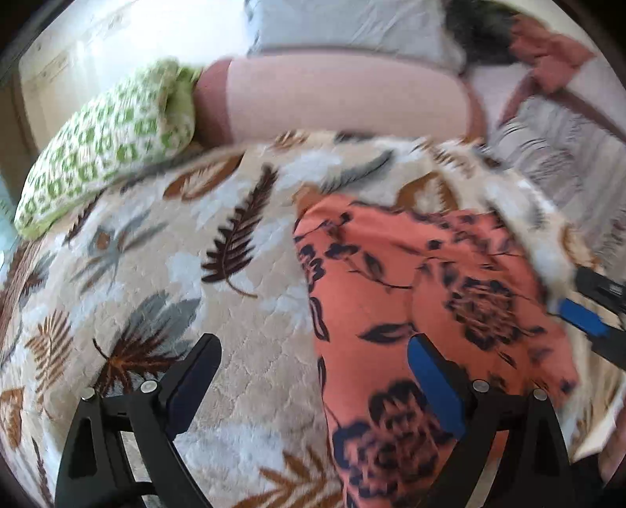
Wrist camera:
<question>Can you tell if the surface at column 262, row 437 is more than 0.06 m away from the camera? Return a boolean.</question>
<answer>true</answer>
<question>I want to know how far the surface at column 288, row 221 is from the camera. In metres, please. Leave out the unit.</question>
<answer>0.286</answer>
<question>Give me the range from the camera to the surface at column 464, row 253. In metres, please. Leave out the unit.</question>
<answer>0.194</answer>
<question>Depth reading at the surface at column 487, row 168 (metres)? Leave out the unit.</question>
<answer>0.409</answer>
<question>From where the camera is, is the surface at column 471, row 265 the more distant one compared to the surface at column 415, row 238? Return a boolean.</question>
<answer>false</answer>
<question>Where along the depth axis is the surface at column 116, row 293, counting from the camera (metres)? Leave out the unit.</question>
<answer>0.211</answer>
